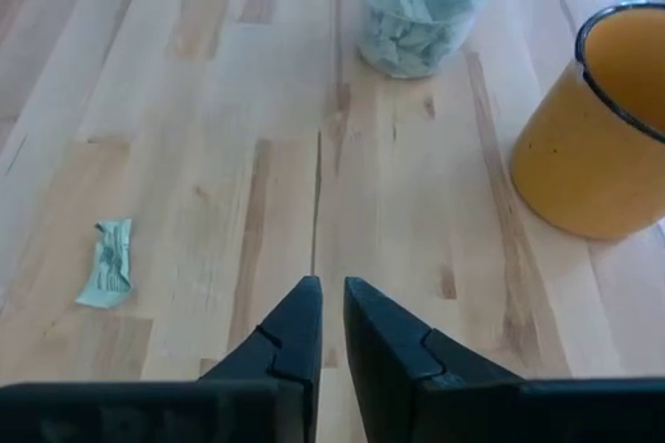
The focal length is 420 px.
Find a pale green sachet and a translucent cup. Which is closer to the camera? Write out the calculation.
Pale green sachet: pixel (108, 287), depth ≈ 24.0 cm
Translucent cup: pixel (415, 30), depth ≈ 28.8 cm
Comparison: 24.0 < 28.8
Closer: pale green sachet
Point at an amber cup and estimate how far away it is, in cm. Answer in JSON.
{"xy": [613, 160], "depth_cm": 21.1}
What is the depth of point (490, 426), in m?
0.038
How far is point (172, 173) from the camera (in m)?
0.283
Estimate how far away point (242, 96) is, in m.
0.319
